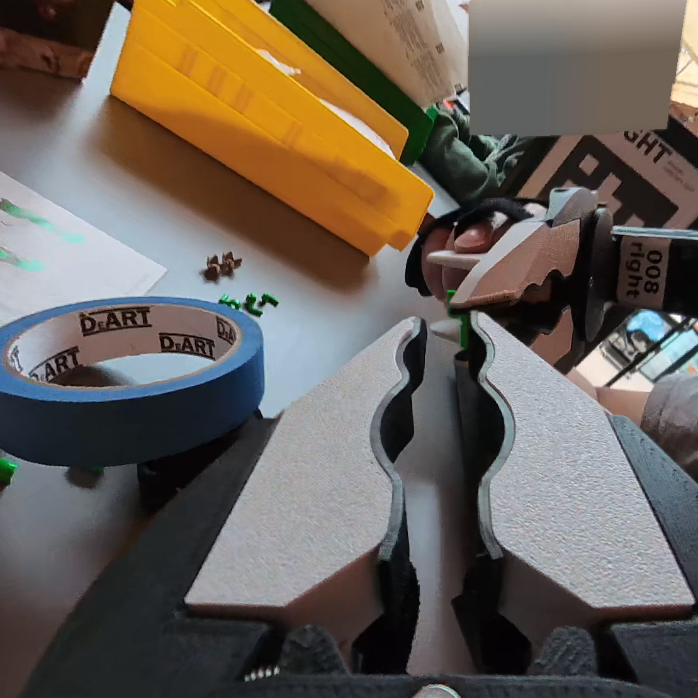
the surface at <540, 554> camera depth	65 mm.
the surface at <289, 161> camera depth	498 mm.
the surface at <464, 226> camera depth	239 mm.
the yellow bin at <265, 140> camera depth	488 mm.
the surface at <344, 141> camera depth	482 mm.
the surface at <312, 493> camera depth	82 mm.
